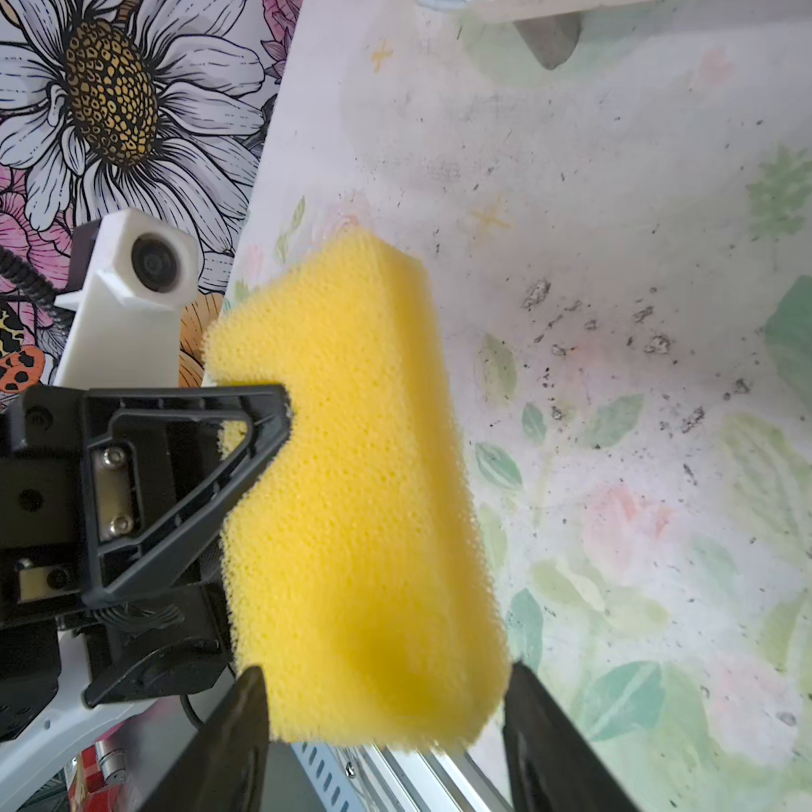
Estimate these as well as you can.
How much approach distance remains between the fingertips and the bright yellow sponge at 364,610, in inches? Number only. 0.8
